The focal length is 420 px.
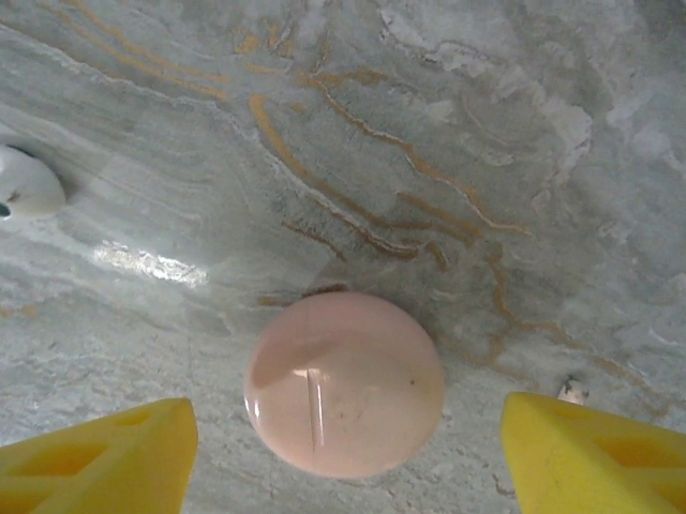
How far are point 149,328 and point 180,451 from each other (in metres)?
0.04

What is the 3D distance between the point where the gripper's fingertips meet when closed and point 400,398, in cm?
1.2

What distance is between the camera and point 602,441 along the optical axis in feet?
0.23

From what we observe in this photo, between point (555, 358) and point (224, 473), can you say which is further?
point (224, 473)

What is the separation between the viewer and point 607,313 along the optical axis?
4.20 inches

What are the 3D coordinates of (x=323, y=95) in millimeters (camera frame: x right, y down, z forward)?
(-5, -36, 92)

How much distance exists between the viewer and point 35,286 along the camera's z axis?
11.2 centimetres

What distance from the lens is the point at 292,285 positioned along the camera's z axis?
10.8 centimetres

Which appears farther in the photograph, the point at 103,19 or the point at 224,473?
the point at 224,473

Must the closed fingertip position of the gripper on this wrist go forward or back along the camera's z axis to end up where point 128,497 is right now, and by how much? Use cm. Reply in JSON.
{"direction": "back", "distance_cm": 2.6}

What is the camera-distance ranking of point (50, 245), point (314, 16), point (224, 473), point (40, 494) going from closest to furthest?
point (40, 494)
point (314, 16)
point (50, 245)
point (224, 473)

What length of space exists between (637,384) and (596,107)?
0.08 metres

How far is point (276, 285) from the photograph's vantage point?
4.28 inches

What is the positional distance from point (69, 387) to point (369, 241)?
100 mm

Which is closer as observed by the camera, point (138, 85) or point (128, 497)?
point (128, 497)

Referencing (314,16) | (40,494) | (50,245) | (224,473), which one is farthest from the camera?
(224,473)

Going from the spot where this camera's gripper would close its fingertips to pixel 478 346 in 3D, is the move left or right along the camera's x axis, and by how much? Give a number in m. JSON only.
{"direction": "right", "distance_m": 0.035}

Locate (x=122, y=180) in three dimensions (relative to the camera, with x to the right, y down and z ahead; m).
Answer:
(-0.054, -0.019, 0.101)

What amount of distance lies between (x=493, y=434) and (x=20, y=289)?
0.455 ft

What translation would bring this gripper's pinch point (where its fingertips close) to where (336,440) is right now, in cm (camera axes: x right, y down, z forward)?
(-0.3, 0.9, 0.7)

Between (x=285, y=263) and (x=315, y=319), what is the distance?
0.059 feet

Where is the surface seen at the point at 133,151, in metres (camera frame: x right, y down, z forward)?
(-0.050, -0.025, 0.098)

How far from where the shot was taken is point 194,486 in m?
0.13

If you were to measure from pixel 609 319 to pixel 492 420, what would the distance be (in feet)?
0.14

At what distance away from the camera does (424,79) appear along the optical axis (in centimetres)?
9.0

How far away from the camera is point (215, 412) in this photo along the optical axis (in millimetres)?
124

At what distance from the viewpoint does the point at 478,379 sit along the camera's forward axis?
0.12 metres
